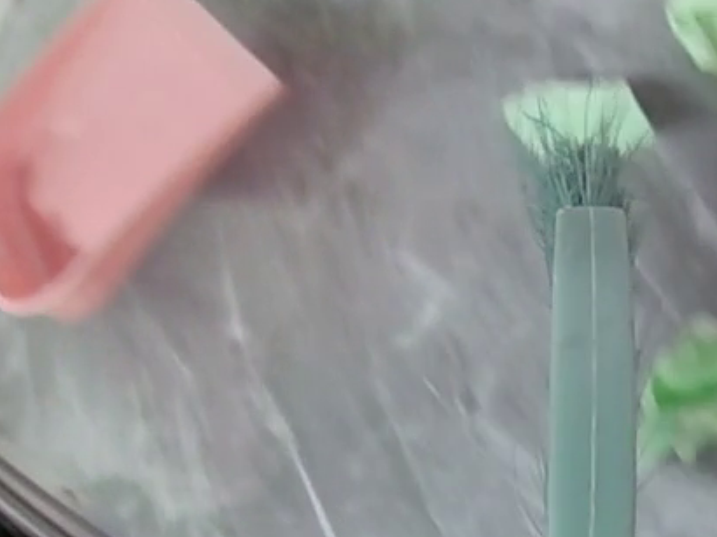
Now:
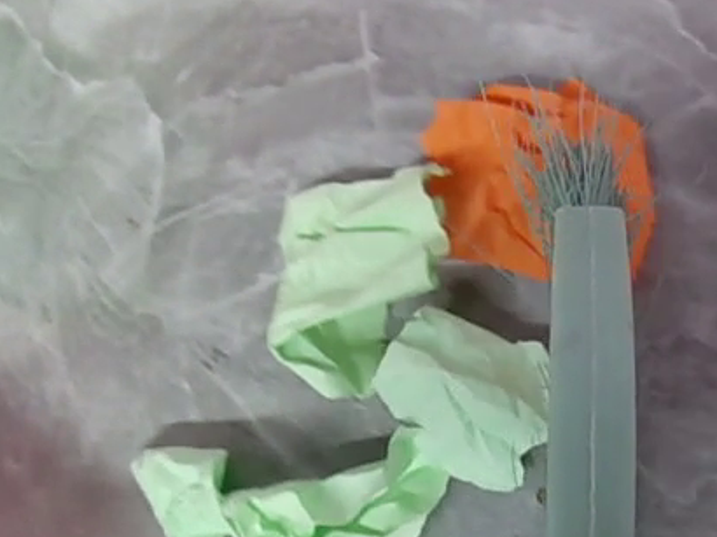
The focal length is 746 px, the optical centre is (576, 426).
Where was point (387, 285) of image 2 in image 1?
out of view
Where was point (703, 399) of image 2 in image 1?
out of view
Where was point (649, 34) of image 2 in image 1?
out of view
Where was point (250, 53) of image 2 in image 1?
out of view
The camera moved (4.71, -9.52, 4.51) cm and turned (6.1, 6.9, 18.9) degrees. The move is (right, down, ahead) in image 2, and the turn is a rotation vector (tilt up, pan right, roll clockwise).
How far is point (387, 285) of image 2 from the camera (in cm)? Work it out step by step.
In image 1: out of view, so can't triangulate
Depth ≈ 19.1 cm
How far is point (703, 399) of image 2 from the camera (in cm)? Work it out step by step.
In image 1: out of view, so can't triangulate
Depth ≈ 20.8 cm
